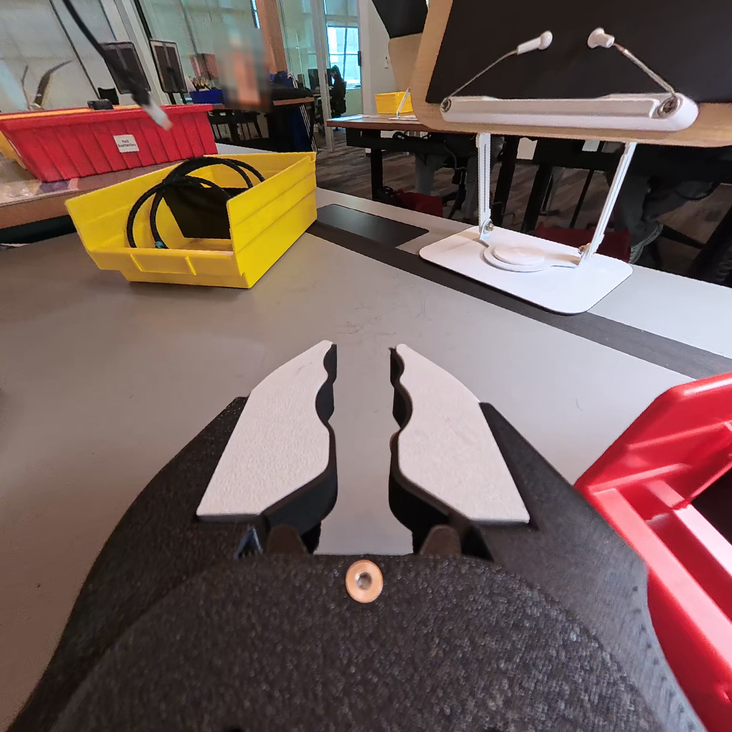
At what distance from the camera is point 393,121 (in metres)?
1.718

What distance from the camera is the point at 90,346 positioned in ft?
1.041

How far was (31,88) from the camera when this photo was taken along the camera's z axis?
4.275m

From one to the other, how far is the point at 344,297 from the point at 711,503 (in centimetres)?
33.1

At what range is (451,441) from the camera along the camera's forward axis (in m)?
0.081

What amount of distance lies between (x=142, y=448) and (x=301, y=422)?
7.97 inches

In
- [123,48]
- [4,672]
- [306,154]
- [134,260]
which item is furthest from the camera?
[123,48]

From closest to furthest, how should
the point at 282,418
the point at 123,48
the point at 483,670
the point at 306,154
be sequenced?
1. the point at 483,670
2. the point at 282,418
3. the point at 306,154
4. the point at 123,48

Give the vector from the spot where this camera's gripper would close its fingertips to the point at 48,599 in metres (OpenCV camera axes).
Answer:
(-0.161, 0.127, 0.012)

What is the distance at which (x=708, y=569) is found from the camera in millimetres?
147

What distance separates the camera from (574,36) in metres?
0.254

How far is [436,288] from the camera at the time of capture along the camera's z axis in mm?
368

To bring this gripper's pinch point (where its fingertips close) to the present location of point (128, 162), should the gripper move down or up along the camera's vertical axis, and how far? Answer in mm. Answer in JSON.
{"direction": "up", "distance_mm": 469}

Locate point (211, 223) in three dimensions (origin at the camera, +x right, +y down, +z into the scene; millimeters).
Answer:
(-240, -222, 478)

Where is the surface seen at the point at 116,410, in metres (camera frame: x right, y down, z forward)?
(-0.203, 0.036, 0.250)

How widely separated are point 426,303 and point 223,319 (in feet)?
0.743

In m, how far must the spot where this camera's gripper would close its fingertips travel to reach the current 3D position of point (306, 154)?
0.511

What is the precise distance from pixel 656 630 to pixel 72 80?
7.451m

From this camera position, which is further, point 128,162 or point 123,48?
point 123,48

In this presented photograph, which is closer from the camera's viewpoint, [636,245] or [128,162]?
[128,162]

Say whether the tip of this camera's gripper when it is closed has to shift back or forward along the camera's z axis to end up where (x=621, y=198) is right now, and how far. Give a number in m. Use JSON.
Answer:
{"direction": "forward", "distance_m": 1.392}

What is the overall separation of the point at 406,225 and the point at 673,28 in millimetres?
345

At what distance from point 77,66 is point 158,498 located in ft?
24.250

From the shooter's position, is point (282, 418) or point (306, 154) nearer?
point (282, 418)

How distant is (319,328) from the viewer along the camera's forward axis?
321 mm

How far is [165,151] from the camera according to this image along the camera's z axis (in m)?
0.756

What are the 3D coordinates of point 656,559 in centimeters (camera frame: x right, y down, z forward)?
(10.6, 7.0, 11.2)
